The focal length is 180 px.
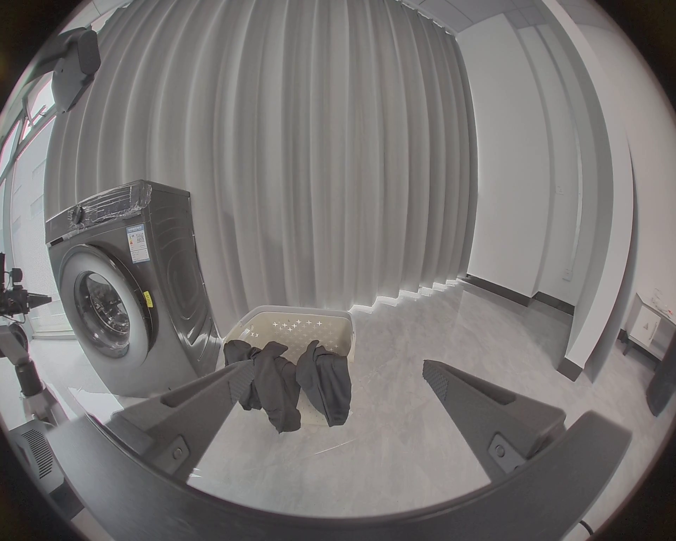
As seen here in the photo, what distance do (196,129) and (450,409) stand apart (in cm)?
118.6

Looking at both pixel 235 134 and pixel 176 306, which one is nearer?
pixel 176 306

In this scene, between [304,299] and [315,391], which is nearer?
[315,391]

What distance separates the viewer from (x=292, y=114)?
77.2 cm

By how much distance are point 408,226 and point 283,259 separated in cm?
92.1

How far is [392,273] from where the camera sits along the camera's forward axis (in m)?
1.346

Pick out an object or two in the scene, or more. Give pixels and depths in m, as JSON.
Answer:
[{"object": "laundry basket", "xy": [296, 323], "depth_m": 0.676}, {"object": "black clothes", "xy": [296, 379], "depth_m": 0.384}]

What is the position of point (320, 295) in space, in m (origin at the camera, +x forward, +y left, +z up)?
(1.131, 0.108, -0.158)

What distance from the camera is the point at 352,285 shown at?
4.017 ft

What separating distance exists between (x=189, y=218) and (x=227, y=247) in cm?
25.3

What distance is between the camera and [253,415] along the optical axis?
54.7 centimetres

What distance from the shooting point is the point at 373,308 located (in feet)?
4.410

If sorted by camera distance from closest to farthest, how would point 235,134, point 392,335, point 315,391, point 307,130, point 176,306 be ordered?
point 315,391
point 176,306
point 235,134
point 307,130
point 392,335

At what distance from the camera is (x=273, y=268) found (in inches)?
39.77

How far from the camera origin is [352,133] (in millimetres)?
901

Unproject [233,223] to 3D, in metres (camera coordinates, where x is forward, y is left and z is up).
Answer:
(0.815, 0.512, 0.231)

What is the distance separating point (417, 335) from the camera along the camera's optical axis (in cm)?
100.3

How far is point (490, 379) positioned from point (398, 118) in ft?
5.294
